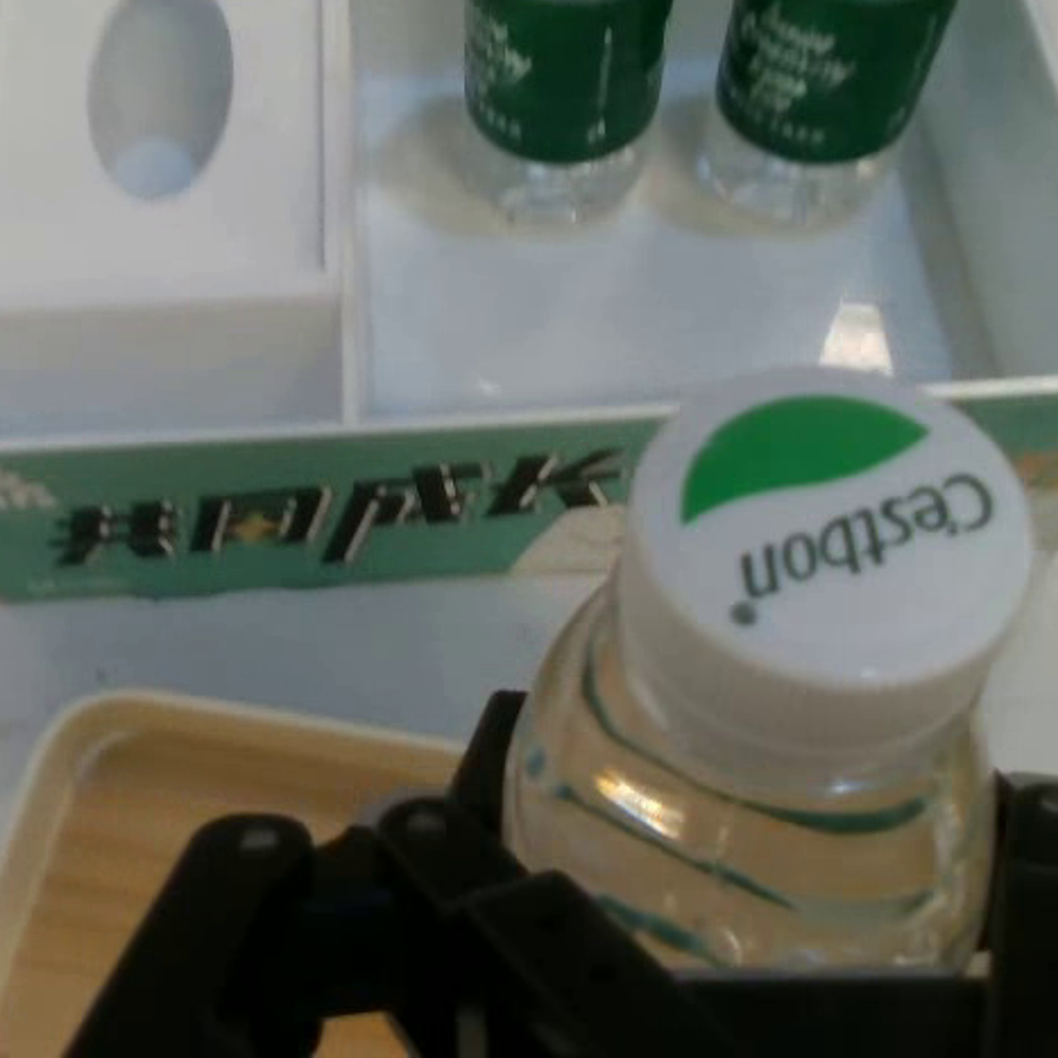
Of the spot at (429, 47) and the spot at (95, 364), the spot at (95, 364) is higher.
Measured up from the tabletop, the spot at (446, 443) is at 72 millimetres.
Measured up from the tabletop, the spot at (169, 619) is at 0 millimetres.
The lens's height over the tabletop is 346 millimetres.
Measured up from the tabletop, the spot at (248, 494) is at 54 millimetres.
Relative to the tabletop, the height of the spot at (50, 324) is 74 millimetres.
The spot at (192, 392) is 50 millimetres above the tabletop.
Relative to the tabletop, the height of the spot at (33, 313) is 77 millimetres.
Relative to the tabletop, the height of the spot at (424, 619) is 0 millimetres.
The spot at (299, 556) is 20 millimetres above the tabletop.
